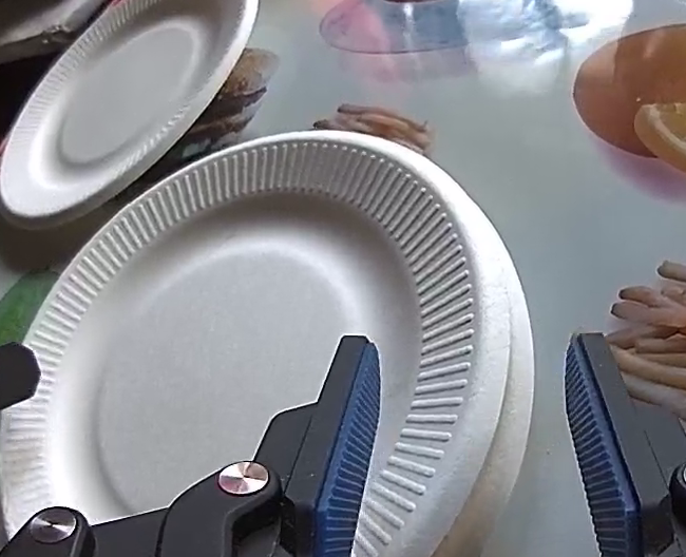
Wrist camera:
The depth gap between pixel [677, 447] and the farther pixel [445, 77] is 149 mm.
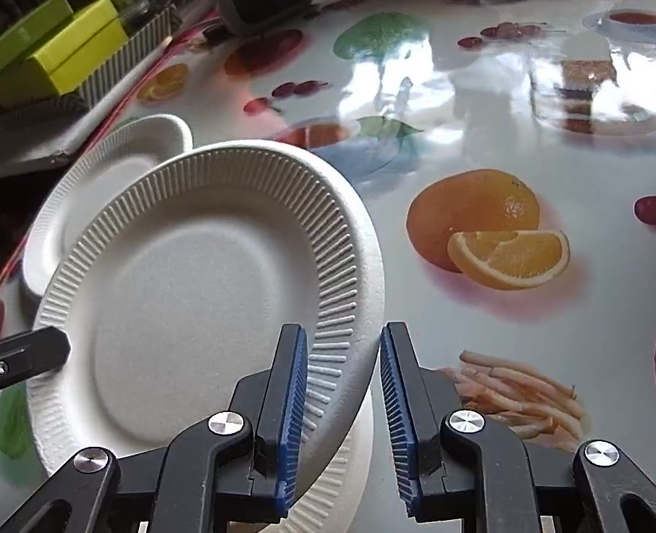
The depth gap between pixel [421, 489] and the farther pixel [326, 490] is 72 mm.
